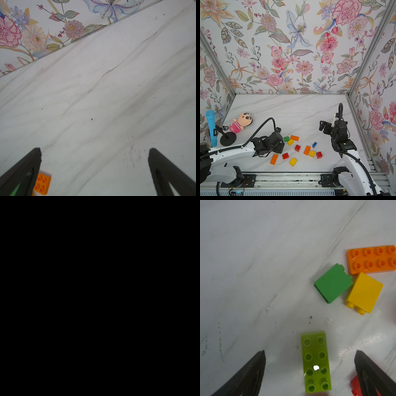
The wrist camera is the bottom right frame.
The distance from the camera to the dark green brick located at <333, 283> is 130 millimetres.
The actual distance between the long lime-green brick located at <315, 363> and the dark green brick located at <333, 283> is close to 92 millimetres.
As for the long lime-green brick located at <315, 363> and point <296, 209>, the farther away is point <296, 209>.
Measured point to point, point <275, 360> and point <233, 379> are 82 millimetres apart.
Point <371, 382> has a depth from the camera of 72 millimetres.
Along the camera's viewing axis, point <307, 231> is 154 millimetres out.
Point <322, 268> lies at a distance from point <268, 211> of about 110 millimetres.
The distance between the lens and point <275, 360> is 147 millimetres.
